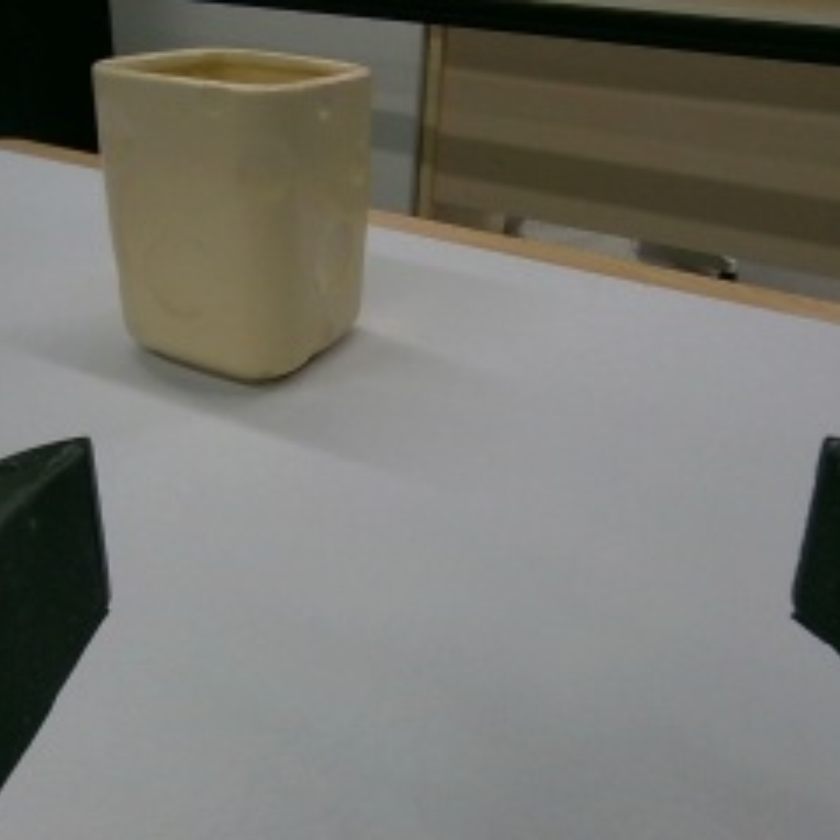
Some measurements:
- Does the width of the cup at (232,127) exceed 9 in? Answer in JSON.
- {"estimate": false}
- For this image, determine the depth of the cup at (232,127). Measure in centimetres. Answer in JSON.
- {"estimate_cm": 23.9}
